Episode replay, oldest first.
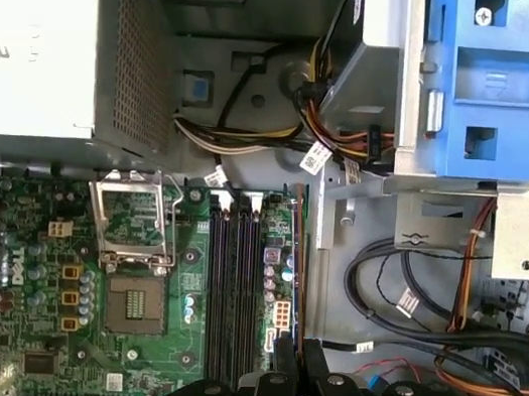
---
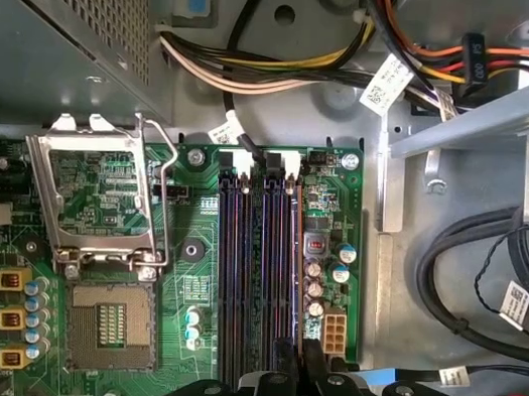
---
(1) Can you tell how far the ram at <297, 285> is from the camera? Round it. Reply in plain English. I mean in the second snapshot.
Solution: Close to 7 inches.
